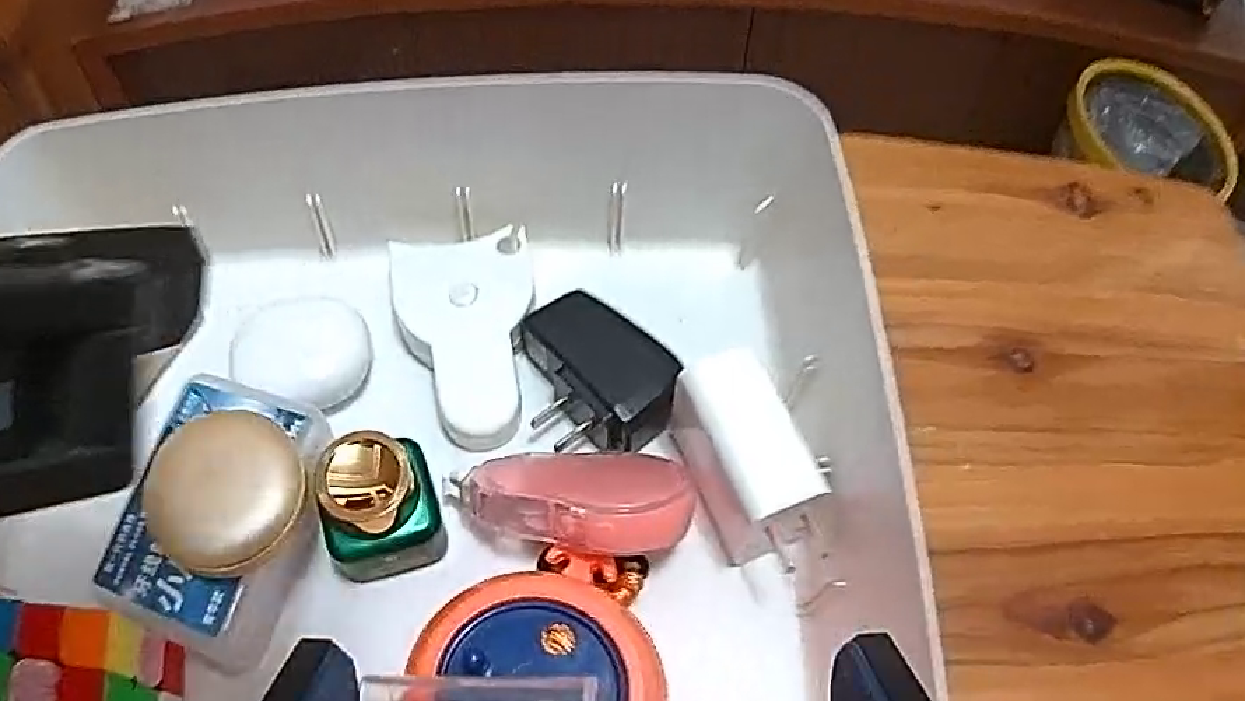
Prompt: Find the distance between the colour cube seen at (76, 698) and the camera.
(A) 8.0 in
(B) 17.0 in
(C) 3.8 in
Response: (A) 8.0 in

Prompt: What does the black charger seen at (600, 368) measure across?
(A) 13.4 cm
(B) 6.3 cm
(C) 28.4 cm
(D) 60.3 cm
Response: (B) 6.3 cm

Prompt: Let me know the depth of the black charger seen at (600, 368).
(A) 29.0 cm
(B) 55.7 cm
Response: (A) 29.0 cm

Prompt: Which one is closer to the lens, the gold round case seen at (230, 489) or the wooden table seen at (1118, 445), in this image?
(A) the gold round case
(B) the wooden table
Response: (A) the gold round case

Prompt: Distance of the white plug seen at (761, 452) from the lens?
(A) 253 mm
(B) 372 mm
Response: (A) 253 mm

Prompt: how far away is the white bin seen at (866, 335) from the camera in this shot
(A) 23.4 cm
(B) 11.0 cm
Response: (A) 23.4 cm

